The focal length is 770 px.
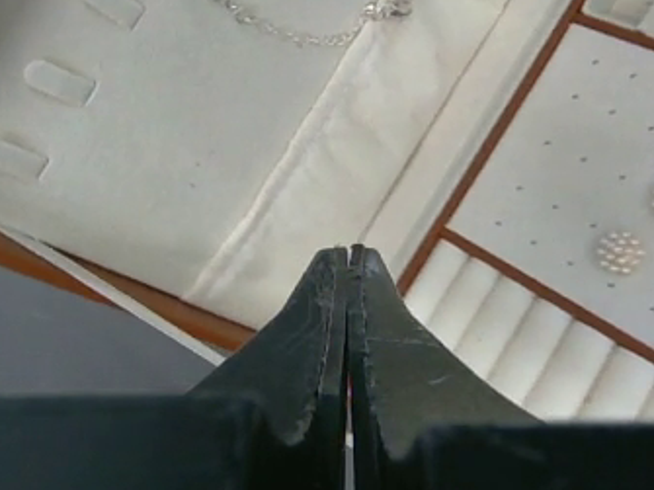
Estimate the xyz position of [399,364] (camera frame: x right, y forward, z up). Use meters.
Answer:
(0.008, 0.091, -0.014)

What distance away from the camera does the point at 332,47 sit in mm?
254

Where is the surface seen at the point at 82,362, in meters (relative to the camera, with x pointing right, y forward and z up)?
(-0.136, 0.436, -0.064)

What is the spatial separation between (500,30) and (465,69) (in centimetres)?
2.0

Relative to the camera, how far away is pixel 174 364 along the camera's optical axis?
401 mm

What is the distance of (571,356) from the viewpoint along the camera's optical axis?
9.51 inches

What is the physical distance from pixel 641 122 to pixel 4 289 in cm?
39.6

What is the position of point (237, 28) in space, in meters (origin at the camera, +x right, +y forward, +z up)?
(-0.028, 0.232, 0.067)

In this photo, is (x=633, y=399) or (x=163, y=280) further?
(x=163, y=280)

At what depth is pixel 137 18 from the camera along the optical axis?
0.21 meters

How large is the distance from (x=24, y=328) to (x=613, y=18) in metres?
0.38

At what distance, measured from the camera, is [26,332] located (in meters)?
0.47

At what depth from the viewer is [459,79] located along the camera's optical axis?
28.5 centimetres

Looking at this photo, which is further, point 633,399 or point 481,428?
point 633,399

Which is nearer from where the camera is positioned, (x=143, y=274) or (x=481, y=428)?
(x=481, y=428)

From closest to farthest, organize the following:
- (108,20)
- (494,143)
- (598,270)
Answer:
(108,20), (598,270), (494,143)

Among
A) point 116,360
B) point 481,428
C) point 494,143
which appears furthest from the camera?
point 116,360

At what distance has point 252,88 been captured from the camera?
24.4 centimetres

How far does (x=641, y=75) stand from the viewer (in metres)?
0.25

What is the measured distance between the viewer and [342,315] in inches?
4.35

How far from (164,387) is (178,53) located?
0.729 feet

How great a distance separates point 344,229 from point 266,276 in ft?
0.11

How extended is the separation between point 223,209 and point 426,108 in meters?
0.09
